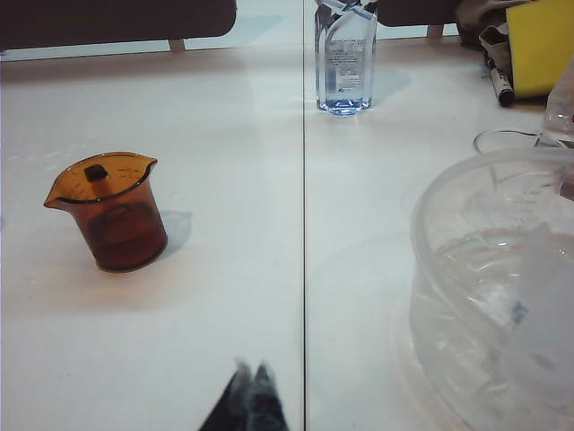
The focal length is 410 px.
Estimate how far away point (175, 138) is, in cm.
42.4
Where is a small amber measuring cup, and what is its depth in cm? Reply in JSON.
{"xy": [82, 190], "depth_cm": 27.2}
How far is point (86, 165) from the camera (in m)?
0.275
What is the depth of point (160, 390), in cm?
21.1
